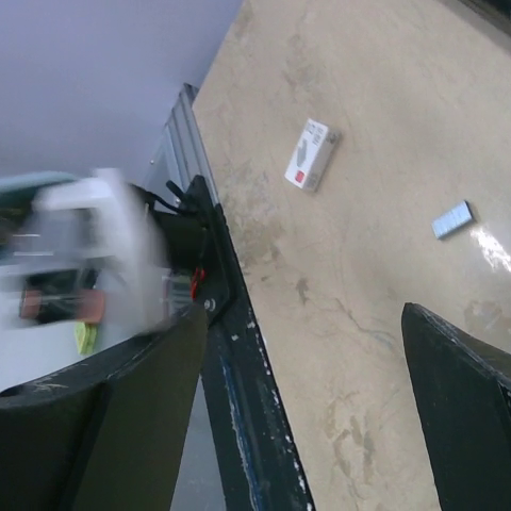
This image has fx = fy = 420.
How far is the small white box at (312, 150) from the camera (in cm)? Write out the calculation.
True span ≈ 5.3 cm
Edges: (298, 186), (324, 124)
Apparent span = √((324 - 298)² + (186 - 124)²) = 67 px
Distance from the camera = focal length × true span / apparent span = 420 × 5.3 / 67 = 33.2 cm
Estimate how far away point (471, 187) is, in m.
0.241
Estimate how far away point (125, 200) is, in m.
0.154
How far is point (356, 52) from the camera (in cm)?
34.0
